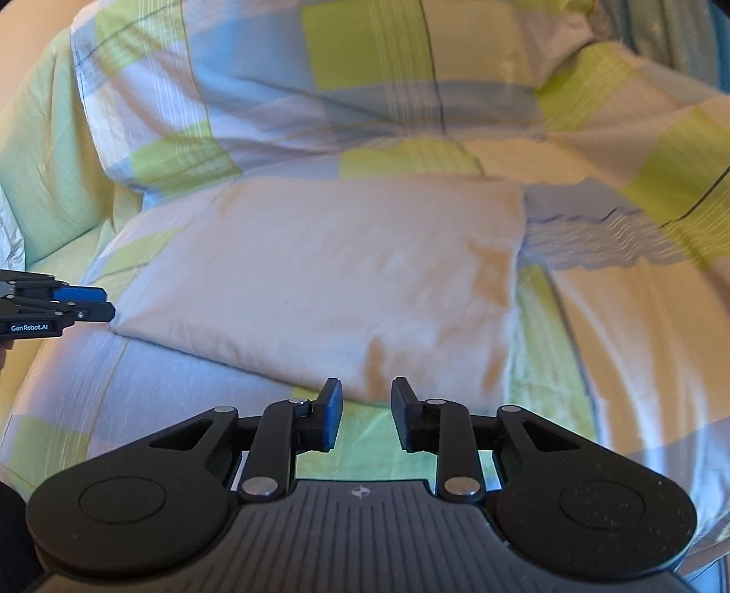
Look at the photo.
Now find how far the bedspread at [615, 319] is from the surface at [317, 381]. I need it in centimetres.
Around 19.3 centimetres, point to point.
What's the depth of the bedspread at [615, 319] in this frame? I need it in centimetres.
Around 17.9 centimetres.
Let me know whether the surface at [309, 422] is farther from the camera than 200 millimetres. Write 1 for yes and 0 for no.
0
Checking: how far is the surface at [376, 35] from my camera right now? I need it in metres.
0.361 metres or so.
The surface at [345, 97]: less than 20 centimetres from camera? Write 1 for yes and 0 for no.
0
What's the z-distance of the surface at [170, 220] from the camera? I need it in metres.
Estimated at 0.416 metres.
